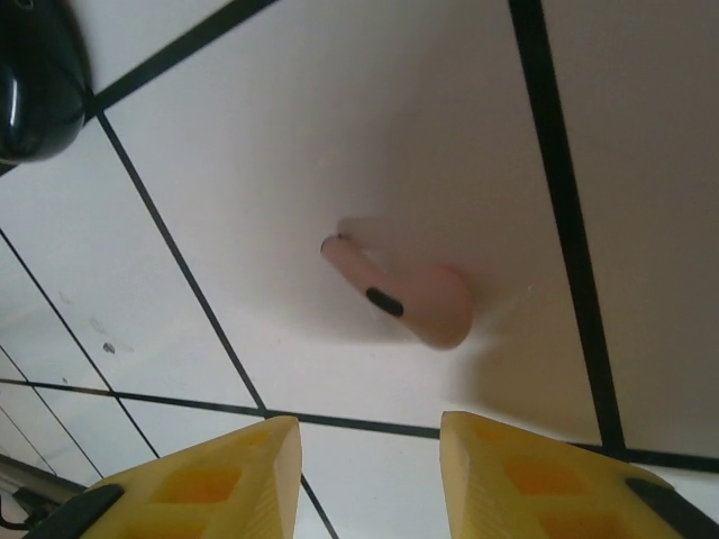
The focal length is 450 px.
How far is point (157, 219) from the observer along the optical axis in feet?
0.393

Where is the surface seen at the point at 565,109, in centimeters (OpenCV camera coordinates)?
(2.9, -2.3, 6.2)

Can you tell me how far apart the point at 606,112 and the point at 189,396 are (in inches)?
6.25

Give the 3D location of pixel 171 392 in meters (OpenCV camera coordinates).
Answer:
(-0.073, 0.046, 0.171)

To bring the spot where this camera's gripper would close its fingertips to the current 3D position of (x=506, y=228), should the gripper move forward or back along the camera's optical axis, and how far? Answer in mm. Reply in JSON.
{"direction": "back", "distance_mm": 18}

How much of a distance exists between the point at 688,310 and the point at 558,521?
0.038 meters

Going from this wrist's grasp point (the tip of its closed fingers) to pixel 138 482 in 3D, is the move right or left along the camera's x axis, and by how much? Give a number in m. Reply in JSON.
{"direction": "left", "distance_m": 0.035}

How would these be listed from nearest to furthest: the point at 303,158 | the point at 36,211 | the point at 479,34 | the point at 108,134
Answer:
the point at 479,34
the point at 303,158
the point at 108,134
the point at 36,211

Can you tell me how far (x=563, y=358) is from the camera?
8.2 cm

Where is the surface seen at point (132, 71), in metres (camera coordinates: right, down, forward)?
(-0.050, -0.045, 0.098)

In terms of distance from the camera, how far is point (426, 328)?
0.265 ft

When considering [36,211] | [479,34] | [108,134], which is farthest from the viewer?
[36,211]

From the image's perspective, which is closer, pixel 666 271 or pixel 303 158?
pixel 666 271

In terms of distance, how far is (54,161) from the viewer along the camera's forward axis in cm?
13.0

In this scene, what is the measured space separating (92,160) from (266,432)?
0.301ft

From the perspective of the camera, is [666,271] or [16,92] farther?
[16,92]

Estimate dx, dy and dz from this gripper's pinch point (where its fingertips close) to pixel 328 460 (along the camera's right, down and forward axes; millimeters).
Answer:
(-12, 25, 47)

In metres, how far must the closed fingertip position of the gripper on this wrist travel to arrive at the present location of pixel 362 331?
0.024

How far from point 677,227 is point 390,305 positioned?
0.045 metres

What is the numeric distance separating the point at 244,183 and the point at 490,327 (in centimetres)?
6.1

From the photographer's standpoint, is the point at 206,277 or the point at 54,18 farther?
the point at 206,277

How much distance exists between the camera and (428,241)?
0.083 m

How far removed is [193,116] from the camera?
0.096 meters

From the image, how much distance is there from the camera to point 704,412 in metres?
0.074

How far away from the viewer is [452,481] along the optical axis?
0.269ft

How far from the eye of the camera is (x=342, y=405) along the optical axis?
0.122 m
